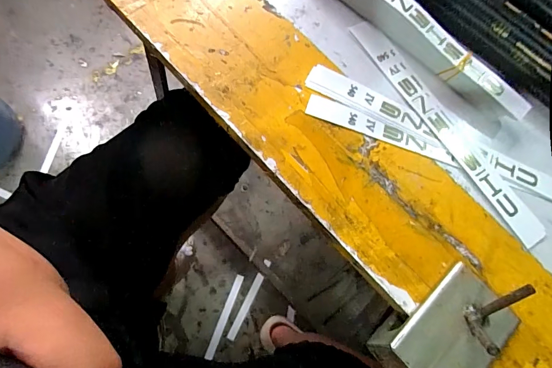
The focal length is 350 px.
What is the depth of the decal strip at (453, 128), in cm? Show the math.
Opposite edges: (361, 24), (541, 242)
Physical span ≈ 23.6 cm
Span in the image = sqrt((541 - 361)^2 + (242 - 24)^2) = 283 px
Distance = focal length * physical span / span in the image = 350 * 23.6 / 283 = 29.2 cm
